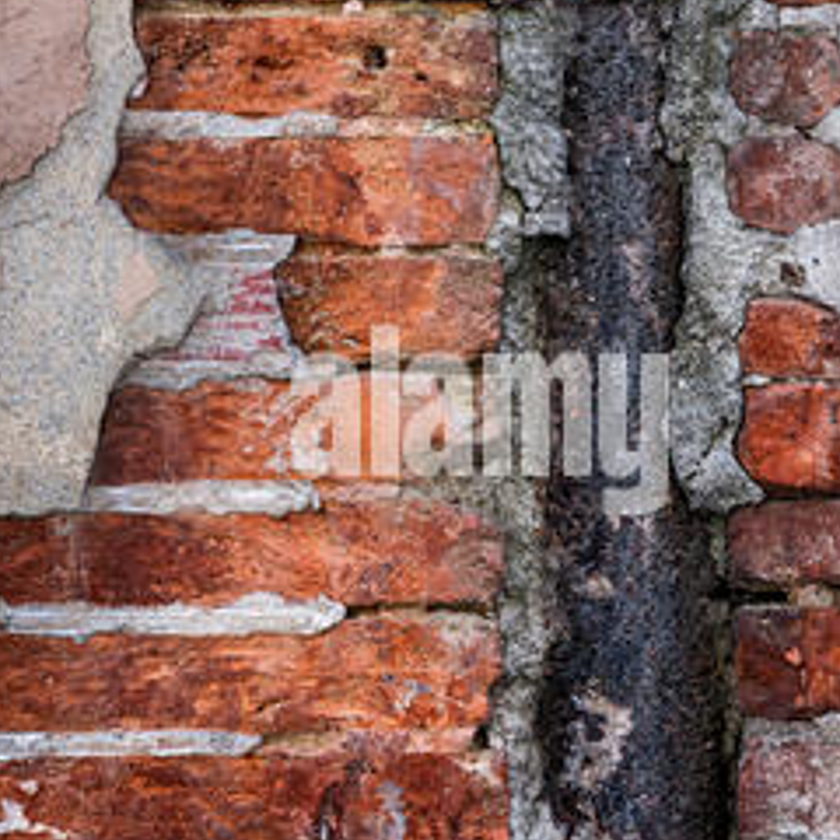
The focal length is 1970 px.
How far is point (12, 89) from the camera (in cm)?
109.2
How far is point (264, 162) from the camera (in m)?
1.108
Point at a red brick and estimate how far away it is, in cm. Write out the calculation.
Pixel: (313, 187)
Edges: (113, 183), (495, 190)
Size in the image = sqrt((495 - 113)^2 + (190 - 183)^2) = 382 px
Physical size ≈ 21.5 cm
Depth = focal length * physical size / size in the image = 1970 * 21.5 / 382 = 110.9 cm
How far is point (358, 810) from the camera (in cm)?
111.9
